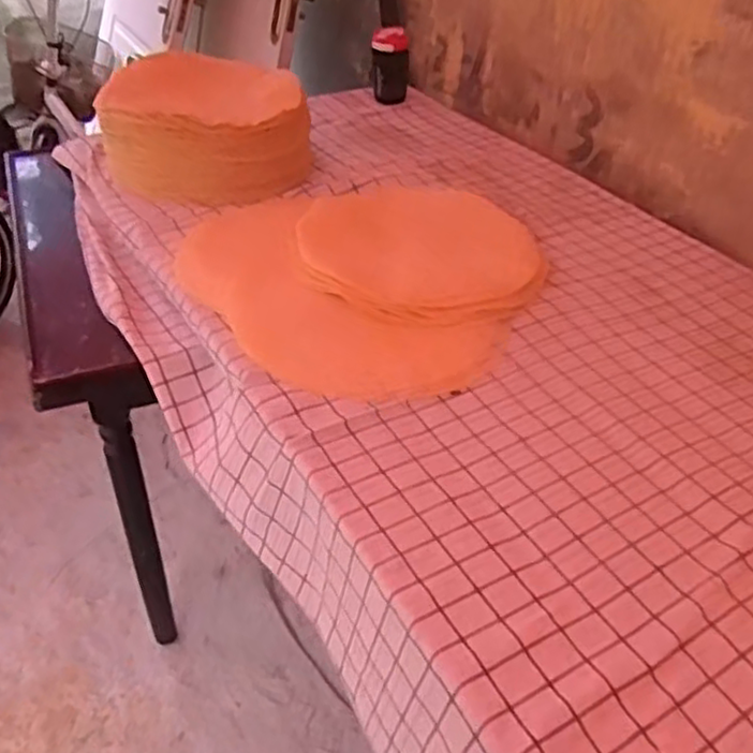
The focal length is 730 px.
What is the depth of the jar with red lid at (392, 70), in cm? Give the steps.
Edge pixels: (390, 26), (390, 105)
Real size ≈ 17.9 cm
Size in the image = 105 − 26 = 79 px
Depth = focal length × real size / size in the image = 730 × 17.9 / 79 = 165.4 cm
